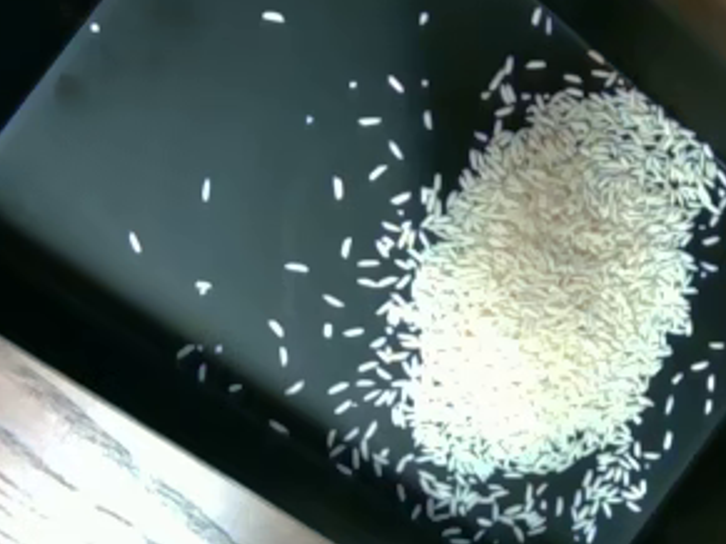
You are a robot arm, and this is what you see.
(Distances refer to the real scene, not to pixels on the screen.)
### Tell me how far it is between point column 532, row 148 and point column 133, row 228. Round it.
It comes to 13 centimetres.

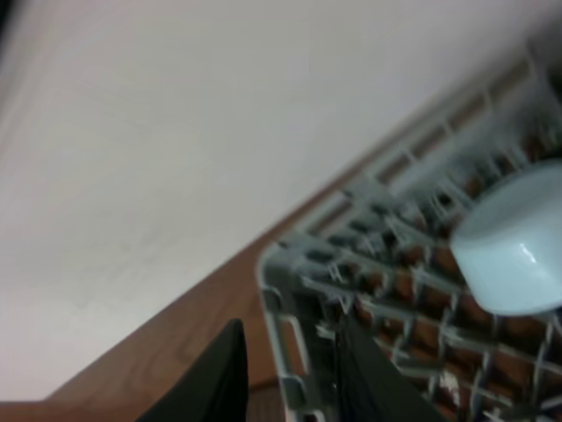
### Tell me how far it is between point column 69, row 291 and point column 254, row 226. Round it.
It comes to 34 centimetres.

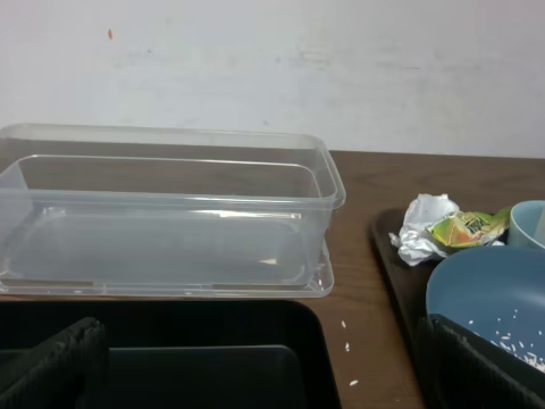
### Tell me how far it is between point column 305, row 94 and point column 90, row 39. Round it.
It comes to 33 centimetres.

